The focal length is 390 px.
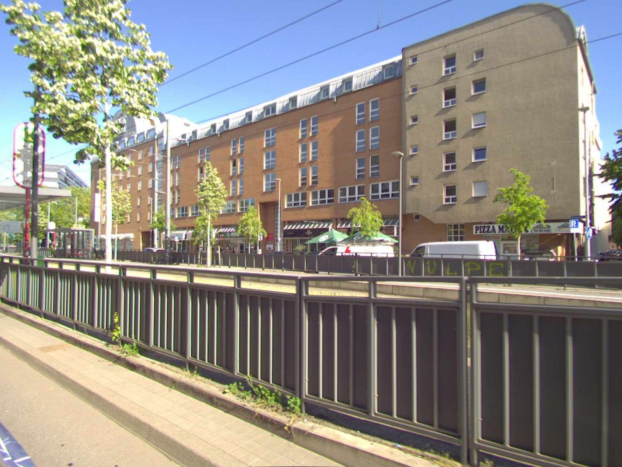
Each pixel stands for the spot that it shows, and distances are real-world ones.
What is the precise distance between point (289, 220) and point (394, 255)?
2859 cm

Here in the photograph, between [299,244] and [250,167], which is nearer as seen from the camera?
[299,244]

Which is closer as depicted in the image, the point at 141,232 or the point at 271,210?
the point at 271,210

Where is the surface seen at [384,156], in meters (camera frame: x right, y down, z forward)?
(7.13, -7.27, 37.89)

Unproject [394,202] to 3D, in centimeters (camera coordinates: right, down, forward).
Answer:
(789, -285, 3708)

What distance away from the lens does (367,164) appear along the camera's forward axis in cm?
3915

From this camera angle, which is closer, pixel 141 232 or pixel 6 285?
pixel 6 285

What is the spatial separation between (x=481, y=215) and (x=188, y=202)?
42867 mm

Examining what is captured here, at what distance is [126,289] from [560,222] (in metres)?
28.5

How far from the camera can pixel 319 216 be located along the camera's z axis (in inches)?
1684

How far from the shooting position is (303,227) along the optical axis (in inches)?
1742

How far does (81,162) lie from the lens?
253 inches

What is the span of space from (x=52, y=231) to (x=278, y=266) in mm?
33522

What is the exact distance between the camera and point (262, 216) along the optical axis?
49.8 m

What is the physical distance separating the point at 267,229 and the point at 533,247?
1181 inches

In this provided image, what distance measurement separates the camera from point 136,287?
13981 mm

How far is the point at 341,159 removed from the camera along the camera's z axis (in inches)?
1621

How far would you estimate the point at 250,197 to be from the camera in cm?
5022

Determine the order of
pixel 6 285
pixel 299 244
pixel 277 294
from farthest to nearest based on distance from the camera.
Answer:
1. pixel 299 244
2. pixel 277 294
3. pixel 6 285

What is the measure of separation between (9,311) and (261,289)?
733 cm

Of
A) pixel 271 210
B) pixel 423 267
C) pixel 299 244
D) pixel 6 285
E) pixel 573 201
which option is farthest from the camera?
pixel 271 210

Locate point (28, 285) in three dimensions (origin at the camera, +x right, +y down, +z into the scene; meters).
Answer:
(-5.04, 0.91, 6.76)

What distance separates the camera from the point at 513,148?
30.2m
